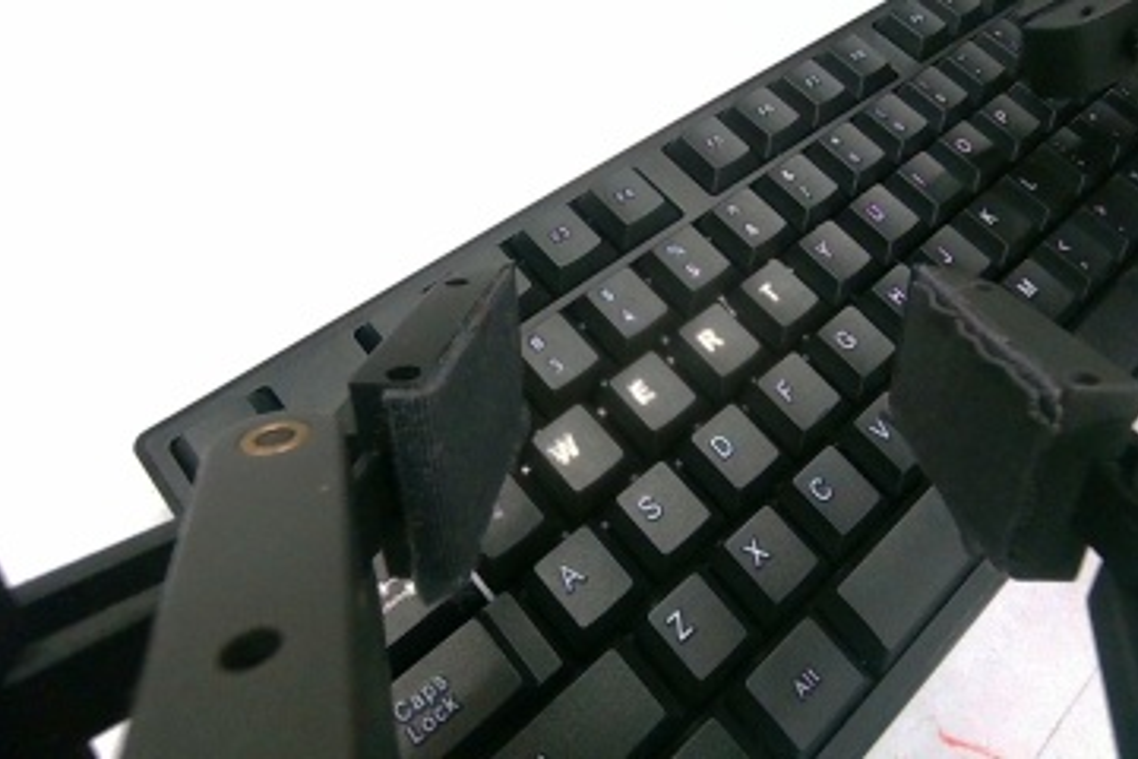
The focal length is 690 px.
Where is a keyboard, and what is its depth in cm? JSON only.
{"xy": [731, 586], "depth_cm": 12.5}
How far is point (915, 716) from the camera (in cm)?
13.3
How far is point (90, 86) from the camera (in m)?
0.182
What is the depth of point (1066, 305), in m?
0.160
